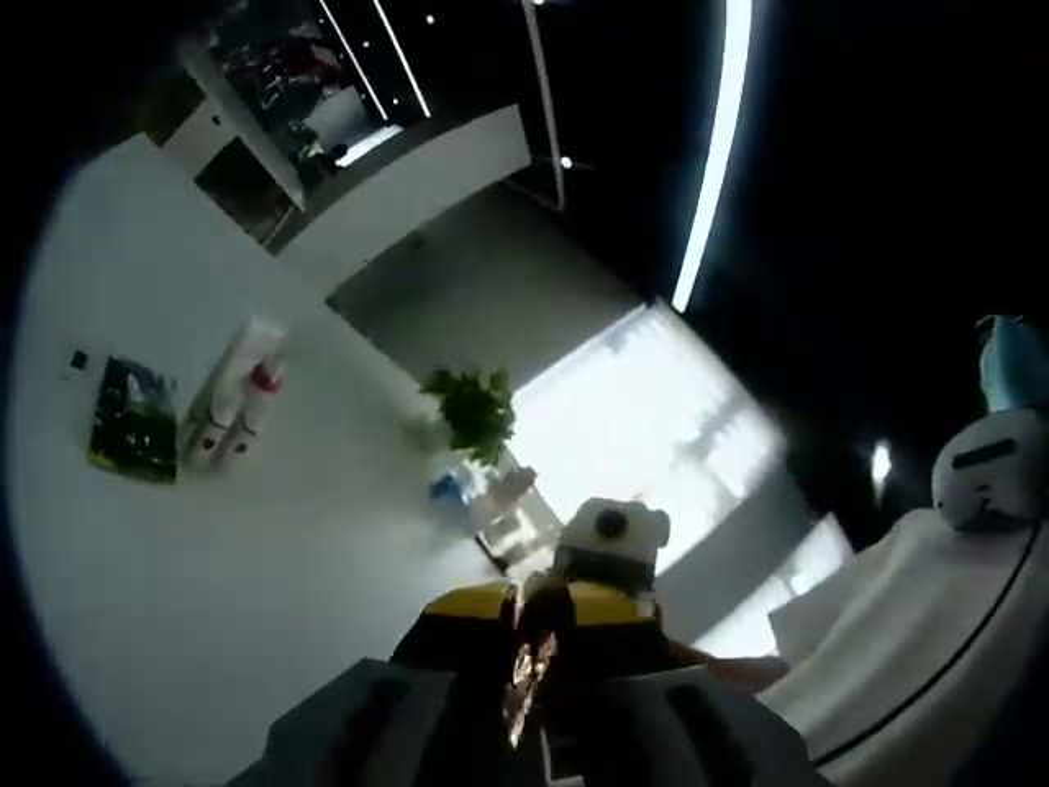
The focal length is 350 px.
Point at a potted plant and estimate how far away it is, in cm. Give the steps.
Location: (471, 409)
Edges: (441, 417), (513, 417)
Size in pixels = 513 − 441 = 72 px
Physical size ≈ 25.5 cm
Distance = focal length × physical size ÷ size in pixels = 350 × 25.5 ÷ 72 = 124.0 cm
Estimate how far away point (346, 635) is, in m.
0.32
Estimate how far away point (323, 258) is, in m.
2.05
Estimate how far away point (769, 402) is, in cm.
241.7
